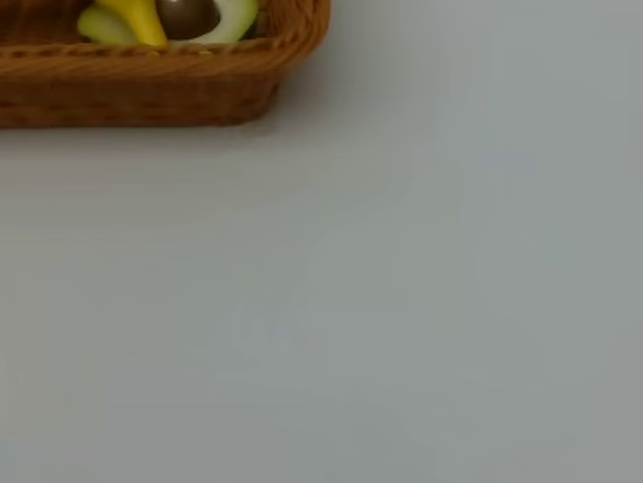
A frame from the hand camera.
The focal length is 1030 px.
From the look of it, the spot at pixel x=549, y=169 is 0.491 metres from the camera.
Looking at the spot at pixel x=117, y=406 and the spot at pixel x=411, y=12, what sits nearer the lens is the spot at pixel x=117, y=406.
From the viewpoint of this photo, the spot at pixel x=281, y=28 is 0.529 metres away.
